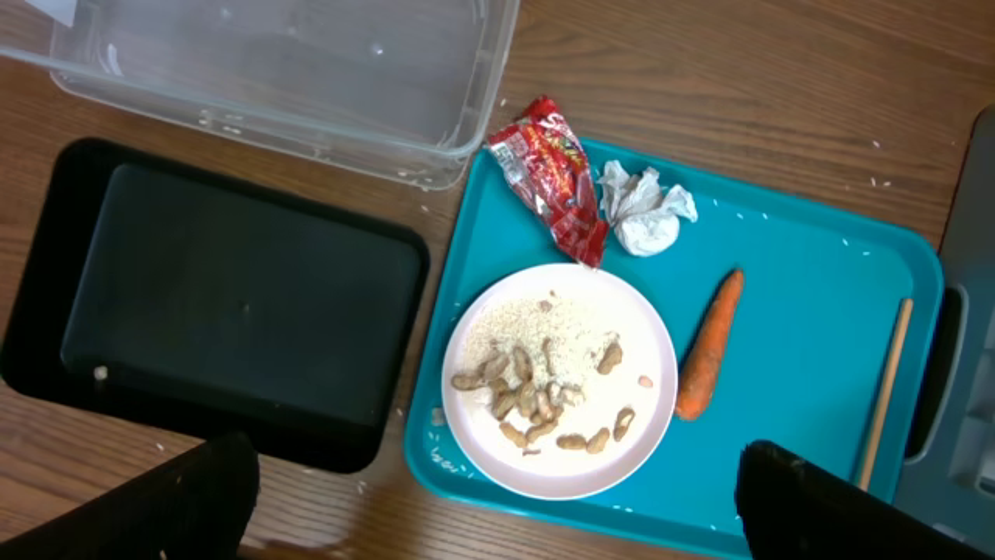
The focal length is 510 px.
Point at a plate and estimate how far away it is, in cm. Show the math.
Position in the image: (554, 475)
Edges: (443, 382), (677, 382)
Apparent size = 677 - 443 = 234 px
Actual size ≈ 18.5 cm
Distance from the camera = focal length · actual size / apparent size = 510 · 18.5 / 234 = 40.3 cm
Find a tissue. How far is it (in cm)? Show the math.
Position in the image: (644, 212)
Edges: (605, 168), (675, 238)
Apparent size = √((675 - 605)² + (238 - 168)²) = 99 px
Actual size ≈ 7.8 cm
Distance from the camera = focal length · actual size / apparent size = 510 · 7.8 / 99 = 40.2 cm
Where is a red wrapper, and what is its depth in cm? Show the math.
Position in the image: (537, 150)
Edges: (517, 121), (602, 255)
Apparent size = √((602 - 517)² + (255 - 121)²) = 159 px
Actual size ≈ 12.0 cm
Distance from the camera = focal length · actual size / apparent size = 510 · 12.0 / 159 = 38.5 cm
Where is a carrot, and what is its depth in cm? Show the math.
Position in the image: (700, 375)
Edges: (684, 419), (734, 270)
Apparent size = √((734 - 684)² + (419 - 270)²) = 157 px
Actual size ≈ 12.8 cm
Distance from the camera = focal length · actual size / apparent size = 510 · 12.8 / 157 = 41.6 cm
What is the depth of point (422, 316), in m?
0.405
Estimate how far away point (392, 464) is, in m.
0.408
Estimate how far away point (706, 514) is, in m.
0.426
